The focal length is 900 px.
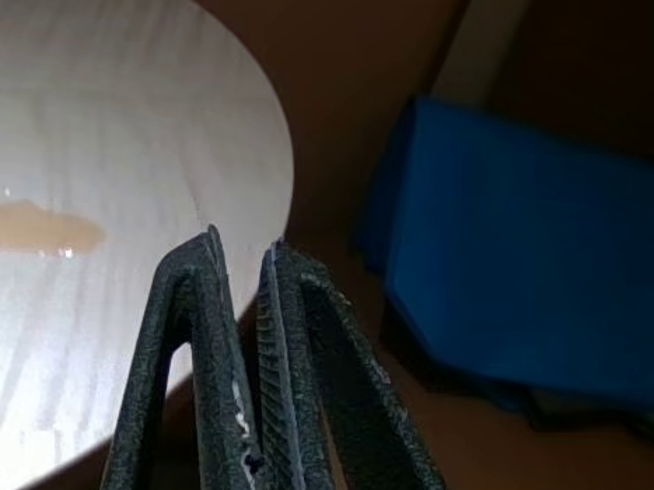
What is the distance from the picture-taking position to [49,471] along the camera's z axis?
329mm

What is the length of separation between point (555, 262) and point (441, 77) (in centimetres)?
21.7

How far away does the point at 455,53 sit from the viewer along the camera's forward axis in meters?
0.895

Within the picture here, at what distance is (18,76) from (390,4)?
1.395 ft

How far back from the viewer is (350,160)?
985 mm

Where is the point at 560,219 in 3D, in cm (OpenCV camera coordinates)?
(19.9, -2.1, 84.1)

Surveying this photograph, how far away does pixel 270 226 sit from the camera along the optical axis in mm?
457

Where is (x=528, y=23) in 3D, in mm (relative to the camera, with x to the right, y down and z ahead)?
(176, -199, 874)

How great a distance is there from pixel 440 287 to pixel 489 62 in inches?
9.70

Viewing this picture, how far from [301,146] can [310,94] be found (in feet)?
0.200

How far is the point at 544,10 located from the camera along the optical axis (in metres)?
0.862

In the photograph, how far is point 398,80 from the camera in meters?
0.930

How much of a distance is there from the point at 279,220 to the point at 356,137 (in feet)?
1.686

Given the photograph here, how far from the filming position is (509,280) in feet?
2.649

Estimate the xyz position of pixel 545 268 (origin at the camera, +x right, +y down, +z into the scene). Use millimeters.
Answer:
(183, 22, 821)

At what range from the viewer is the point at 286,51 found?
2.898ft

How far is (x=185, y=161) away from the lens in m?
0.495
